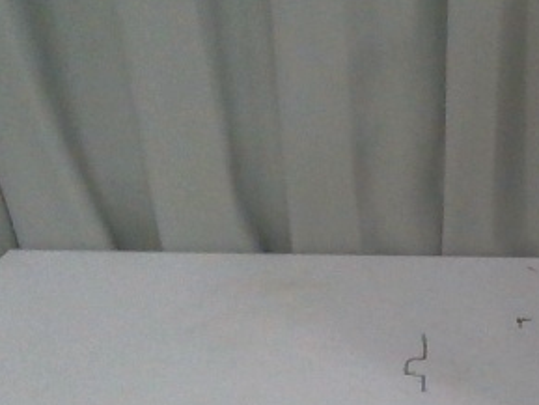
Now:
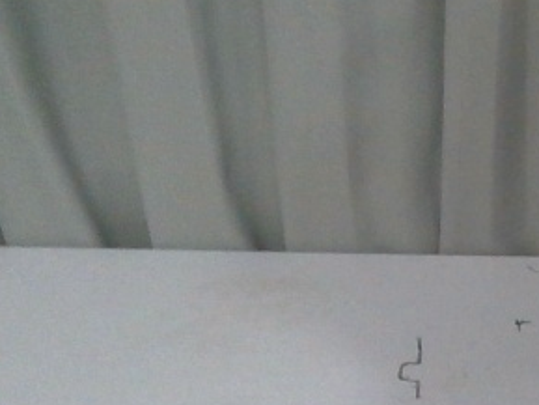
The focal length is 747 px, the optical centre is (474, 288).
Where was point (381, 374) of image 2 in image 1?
[388, 369]
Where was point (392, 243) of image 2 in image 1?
[396, 245]
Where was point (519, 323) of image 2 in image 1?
[520, 321]
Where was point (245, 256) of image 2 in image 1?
[253, 258]
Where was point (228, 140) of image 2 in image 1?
[237, 145]
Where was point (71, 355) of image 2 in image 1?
[87, 353]
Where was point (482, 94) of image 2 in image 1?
[483, 99]
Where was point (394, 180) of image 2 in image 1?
[398, 183]
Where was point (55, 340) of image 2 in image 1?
[71, 339]
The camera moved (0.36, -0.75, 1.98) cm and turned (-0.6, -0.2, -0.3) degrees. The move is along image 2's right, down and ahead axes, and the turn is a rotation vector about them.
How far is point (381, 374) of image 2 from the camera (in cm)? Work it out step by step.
In image 1: (388, 369)
Lens distortion: small
With the camera's turn undone = (388, 369) rotated by (0.6, 0.2, 0.3) degrees = (390, 361)
Disparity in y = 361 − 374 = -13 px
Pixels from centre = 361 − 288 = 73 px
Depth = (focal length × move down − pixels from centre × move ahead) / disparity = (747 × (-0.75) − 73 × 1.98) / (-13) = (-560.25 − 144.54) / (-13) = -704.79 / (-13) = 54.2 cm
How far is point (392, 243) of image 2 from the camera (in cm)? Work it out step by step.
In image 1: (396, 245)
Lens distortion: small
With the camera's turn undone = (396, 245) rotated by (0.6, 0.2, 0.3) degrees = (399, 237)
Disparity in x = 399 − 392 = 7 px, too small to triangulate
Depth by eye ≈ 68.2 cm
